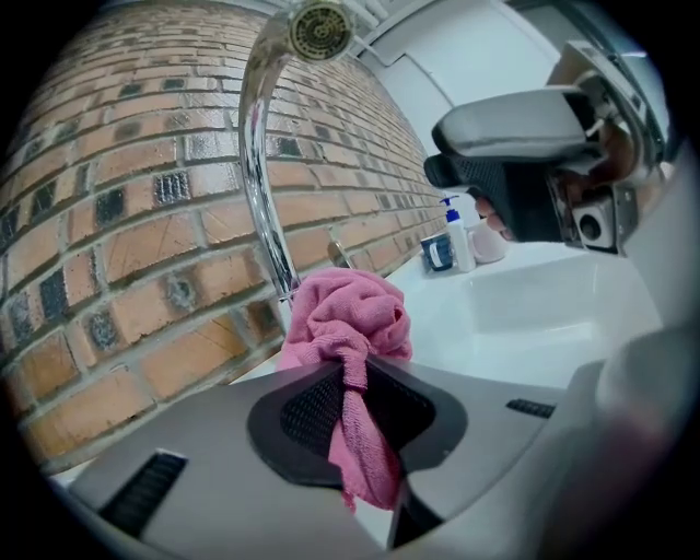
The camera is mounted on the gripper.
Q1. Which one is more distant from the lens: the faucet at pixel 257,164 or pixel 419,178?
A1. pixel 419,178

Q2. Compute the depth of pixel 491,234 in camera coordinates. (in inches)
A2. 11.3 inches

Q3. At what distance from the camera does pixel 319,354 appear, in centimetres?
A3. 10.4 centimetres

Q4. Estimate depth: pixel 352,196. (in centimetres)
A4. 32.9 centimetres

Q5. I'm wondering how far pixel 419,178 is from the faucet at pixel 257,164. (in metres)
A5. 0.823 metres

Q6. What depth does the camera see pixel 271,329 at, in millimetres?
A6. 183 millimetres

